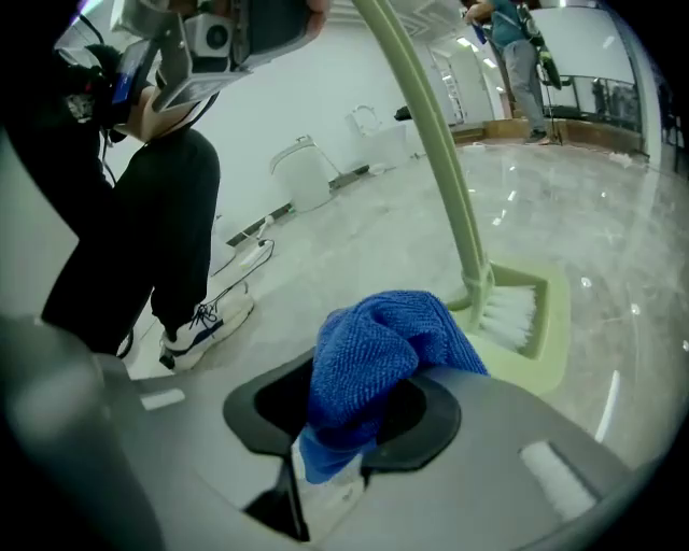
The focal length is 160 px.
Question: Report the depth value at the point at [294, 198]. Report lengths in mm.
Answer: 1201

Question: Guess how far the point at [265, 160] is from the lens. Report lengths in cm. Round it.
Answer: 147

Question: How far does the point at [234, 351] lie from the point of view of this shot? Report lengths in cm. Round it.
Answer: 28

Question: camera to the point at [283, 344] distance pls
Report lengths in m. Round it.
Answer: 0.25

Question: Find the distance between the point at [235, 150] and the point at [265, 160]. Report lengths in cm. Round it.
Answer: 35

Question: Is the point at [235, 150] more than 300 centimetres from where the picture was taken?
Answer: no

